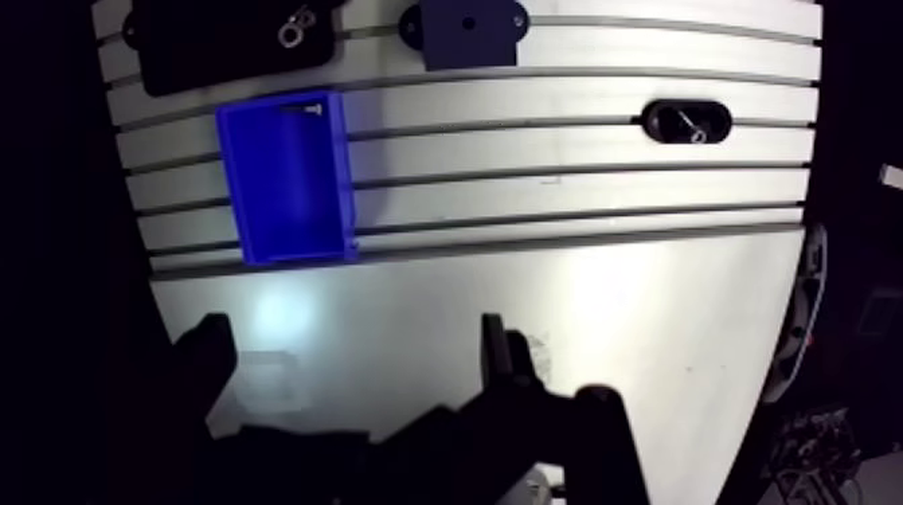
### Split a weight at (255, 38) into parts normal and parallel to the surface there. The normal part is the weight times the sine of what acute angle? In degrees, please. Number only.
88

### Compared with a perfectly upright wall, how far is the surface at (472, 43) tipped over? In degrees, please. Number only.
88

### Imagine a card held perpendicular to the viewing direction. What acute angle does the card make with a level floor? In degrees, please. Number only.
23

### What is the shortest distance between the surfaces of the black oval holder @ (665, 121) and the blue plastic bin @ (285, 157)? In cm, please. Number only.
28.3

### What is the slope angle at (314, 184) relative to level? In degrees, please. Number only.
4

